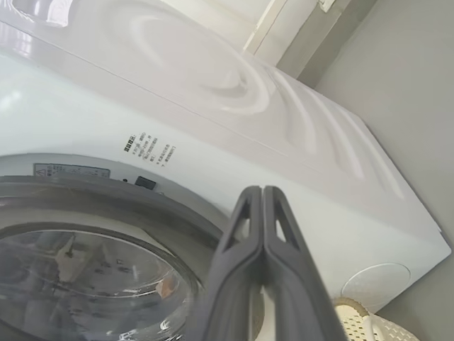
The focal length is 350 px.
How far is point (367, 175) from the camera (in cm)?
52.0
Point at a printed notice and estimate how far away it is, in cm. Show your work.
Pixel: (144, 146)
Edges: (128, 139), (171, 157)
Size in pixels = √((171 - 128)² + (157 - 139)²) = 47 px
Actual size ≈ 4.5 cm
Distance from the camera = focal length · actual size / size in pixels = 350 · 4.5 / 47 = 33.5 cm
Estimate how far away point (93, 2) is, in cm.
45.2
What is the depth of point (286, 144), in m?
0.443
